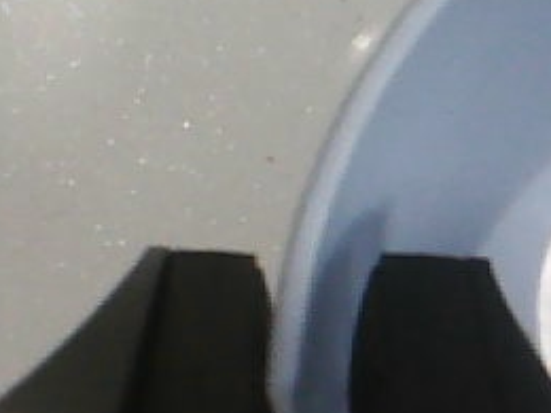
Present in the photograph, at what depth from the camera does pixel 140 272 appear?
0.110 meters

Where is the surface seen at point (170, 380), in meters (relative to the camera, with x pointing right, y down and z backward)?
(-0.009, 0.015, -0.093)

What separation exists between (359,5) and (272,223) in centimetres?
3.7

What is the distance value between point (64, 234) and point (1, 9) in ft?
0.120

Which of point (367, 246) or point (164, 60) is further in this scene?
point (164, 60)

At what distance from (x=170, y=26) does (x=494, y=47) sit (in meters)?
0.055

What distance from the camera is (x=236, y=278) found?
0.365 feet

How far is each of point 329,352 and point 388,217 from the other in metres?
0.023

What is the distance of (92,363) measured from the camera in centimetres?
9.1

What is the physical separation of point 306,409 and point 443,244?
0.045m

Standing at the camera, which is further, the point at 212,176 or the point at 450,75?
the point at 212,176

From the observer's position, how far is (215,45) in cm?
16.3

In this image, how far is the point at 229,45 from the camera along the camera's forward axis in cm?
16.3

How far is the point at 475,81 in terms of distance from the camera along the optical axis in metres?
0.134

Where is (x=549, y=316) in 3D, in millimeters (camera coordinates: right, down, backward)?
(42, 17, -160)

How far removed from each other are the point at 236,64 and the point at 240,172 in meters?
0.017

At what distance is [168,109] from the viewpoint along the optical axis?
164 mm

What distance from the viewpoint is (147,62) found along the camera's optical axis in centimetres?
16.3

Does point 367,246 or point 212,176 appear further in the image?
point 212,176

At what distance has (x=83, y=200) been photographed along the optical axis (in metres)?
0.165

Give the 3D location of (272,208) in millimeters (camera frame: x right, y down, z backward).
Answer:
(0, 0, -165)
